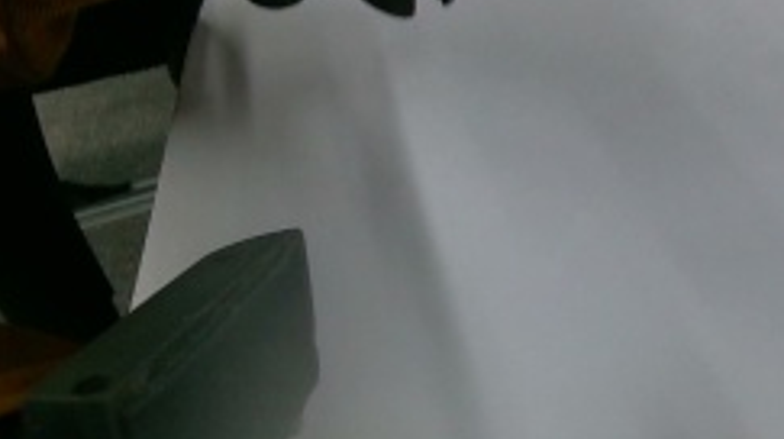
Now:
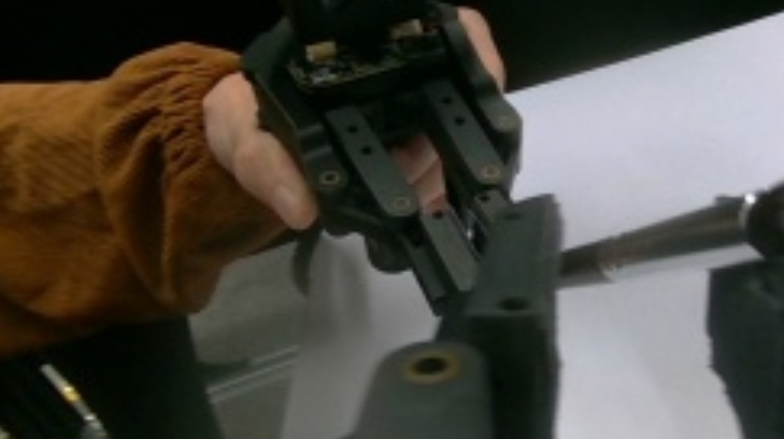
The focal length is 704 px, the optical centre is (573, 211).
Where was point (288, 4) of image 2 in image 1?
moved
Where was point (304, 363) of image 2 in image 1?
[168, 164]
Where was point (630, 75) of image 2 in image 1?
out of view
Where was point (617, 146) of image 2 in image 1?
out of view
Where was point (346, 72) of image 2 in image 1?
out of view
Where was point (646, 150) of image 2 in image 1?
out of view
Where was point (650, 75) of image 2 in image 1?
out of view
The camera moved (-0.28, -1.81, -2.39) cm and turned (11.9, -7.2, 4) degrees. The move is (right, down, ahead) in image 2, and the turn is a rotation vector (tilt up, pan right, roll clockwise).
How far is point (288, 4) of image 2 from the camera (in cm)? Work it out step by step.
Same point in image 1: it moved, so can't triangulate
Depth by eye ≈ 20.4 cm
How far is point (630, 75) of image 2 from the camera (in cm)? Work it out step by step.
Same point in image 1: out of view, so can't triangulate
Depth by eye ≈ 51.7 cm
